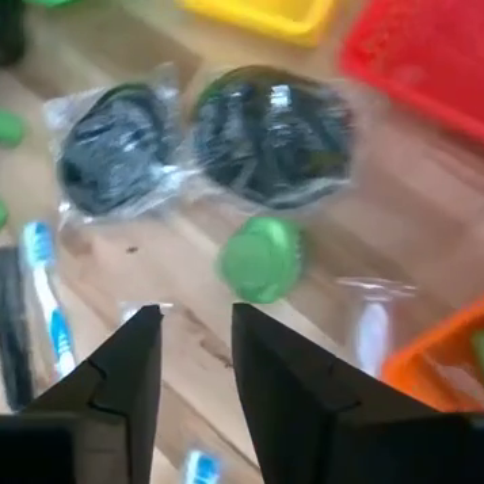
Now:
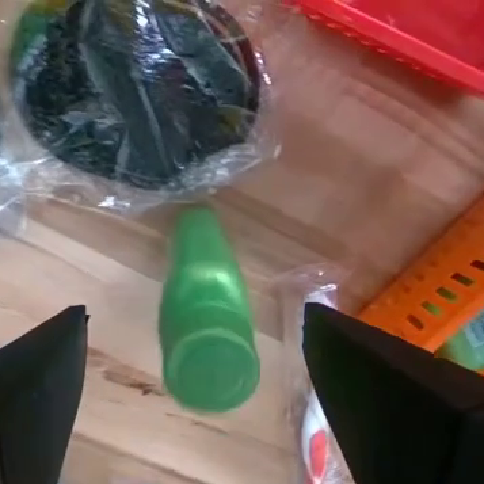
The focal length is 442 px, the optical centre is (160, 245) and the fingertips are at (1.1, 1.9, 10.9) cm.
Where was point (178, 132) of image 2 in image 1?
[284, 164]
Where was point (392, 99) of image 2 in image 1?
[467, 167]
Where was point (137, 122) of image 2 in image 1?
[257, 154]
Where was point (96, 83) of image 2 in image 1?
[238, 127]
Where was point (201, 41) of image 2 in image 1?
[312, 109]
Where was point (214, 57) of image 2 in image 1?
[321, 121]
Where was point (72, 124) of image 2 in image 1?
[218, 151]
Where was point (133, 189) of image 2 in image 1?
[249, 200]
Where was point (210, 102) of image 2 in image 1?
[312, 148]
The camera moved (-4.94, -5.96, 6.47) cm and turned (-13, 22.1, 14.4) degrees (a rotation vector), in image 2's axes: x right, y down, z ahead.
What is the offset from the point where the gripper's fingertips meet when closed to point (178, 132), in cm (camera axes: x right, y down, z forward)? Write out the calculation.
Match in image 1: (284, 164)
Lens distortion: small
Corrected for the turn = (284, 164) rotated by (13, -22.1, -14.4) degrees = (75, 48)
Shift in x = 75 − 178 = -103 px
Pixels from centre = 75 − 160 = -85 px
Depth = (focal length × move right − pixels from centre × move ahead) / shift = (442 × (-4.94) − (-85) × 6.47) / (-103) = (-2183.48 − (-549.95)) / (-103) = -1633.53 / (-103) = 15.9 cm
Right of the camera = (x − centre x) × depth / focal length = (178 − 160) × 15.9 / 442 = 0.6 cm
Down from the camera = (y − centre y) × depth / focal length = (132 − 245) × 15.9 / 442 = -4.1 cm
Offset = (right, down, depth) − fingertips = (0.6, -4.1, 15.9) − (1.1, 1.9, 10.9) = (-0.5, -6.0, 5.0) cm
If I closed now, would that point be between the fingertips? no
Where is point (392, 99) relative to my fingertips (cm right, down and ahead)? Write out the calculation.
Match in image 1: (467, 167)
Lens distortion: small
Corrected for the turn = (467, 167) rotated by (13, -22.1, -14.4) degrees = (237, 29)
Shift in x = 237 − 392 = -155 px
Pixels from centre = 237 − 160 = 77 px
Depth = (focal length × move right − pixels from centre × move ahead) / shift = (442 × (-4.94) − 77 × 6.47) / (-155) = (-2183.48 − 498.19) / (-155) = -2681.67 / (-155) = 17.3 cm
Right of the camera = (x − centre x) × depth / focal length = (392 − 160) × 17.3 / 442 = 9.1 cm
Down from the camera = (y − centre y) × depth / focal length = (99 − 245) × 17.3 / 442 = -5.7 cm
Offset = (right, down, depth) − fingertips = (9.1, -5.7, 17.3) − (1.1, 1.9, 10.9) = (8.0, -7.6, 6.4) cm
If I closed now, would that point be between the fingertips? no
